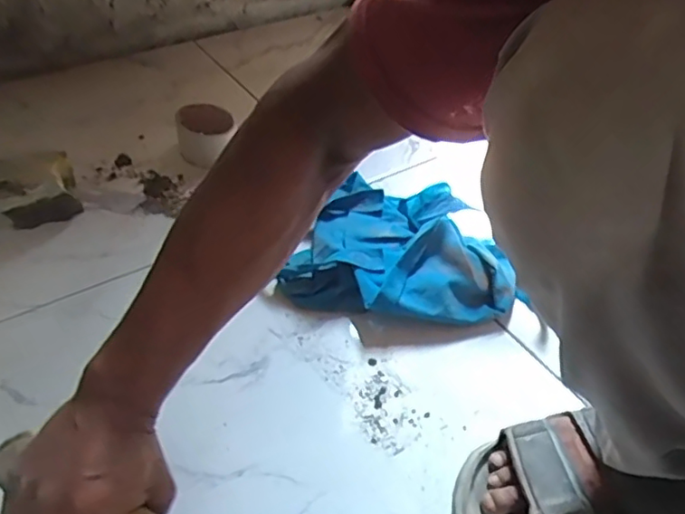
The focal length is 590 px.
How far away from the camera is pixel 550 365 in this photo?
1.976 feet

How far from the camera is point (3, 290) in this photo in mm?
588

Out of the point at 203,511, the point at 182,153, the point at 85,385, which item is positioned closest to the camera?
the point at 85,385

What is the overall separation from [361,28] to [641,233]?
185 mm

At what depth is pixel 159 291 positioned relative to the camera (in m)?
0.381

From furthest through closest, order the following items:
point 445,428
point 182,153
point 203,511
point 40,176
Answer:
point 182,153 → point 40,176 → point 445,428 → point 203,511

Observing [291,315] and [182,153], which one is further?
[182,153]

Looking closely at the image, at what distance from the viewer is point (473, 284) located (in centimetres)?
62.9

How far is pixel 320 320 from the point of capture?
0.602 meters

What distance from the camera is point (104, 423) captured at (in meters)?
0.362

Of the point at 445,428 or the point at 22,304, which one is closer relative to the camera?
the point at 445,428

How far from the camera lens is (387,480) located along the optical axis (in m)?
0.488

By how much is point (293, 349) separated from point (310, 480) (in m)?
0.131

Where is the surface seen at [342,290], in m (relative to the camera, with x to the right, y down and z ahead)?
(0.000, 0.035, 0.607)

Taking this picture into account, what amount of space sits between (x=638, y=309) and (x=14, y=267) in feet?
1.958

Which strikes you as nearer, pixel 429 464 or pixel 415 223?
pixel 429 464

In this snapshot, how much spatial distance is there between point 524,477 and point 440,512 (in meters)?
0.074

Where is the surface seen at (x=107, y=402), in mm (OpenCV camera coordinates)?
(-150, 93, 373)

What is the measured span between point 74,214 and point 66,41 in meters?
0.352

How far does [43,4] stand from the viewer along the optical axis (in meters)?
0.835

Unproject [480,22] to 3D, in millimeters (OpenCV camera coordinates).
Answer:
(61, -104, 264)

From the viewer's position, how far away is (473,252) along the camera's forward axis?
0.641 metres

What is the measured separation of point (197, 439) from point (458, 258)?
32.1 centimetres
